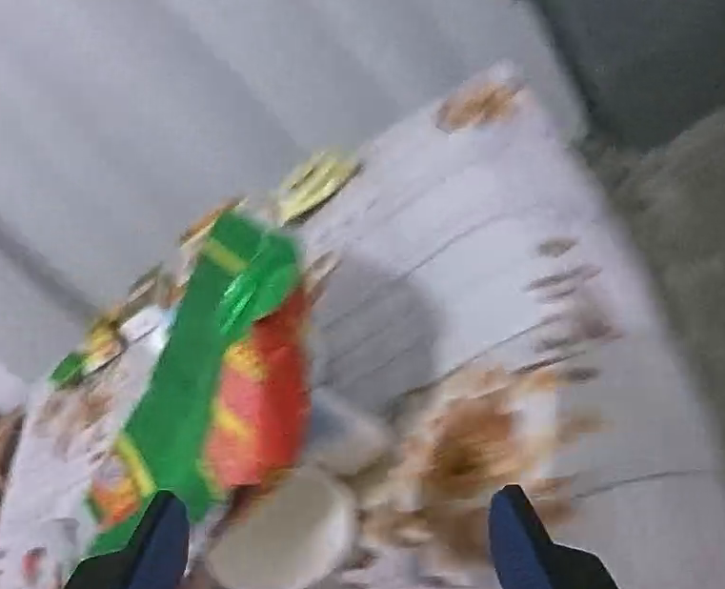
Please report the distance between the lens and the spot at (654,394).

22.8 centimeters

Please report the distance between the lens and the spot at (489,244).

29.2 centimeters

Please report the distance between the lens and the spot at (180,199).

113.1 centimeters

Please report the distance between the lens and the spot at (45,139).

101.7 centimeters

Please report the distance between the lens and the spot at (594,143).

96.7 centimeters

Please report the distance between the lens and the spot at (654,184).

88.8 centimeters

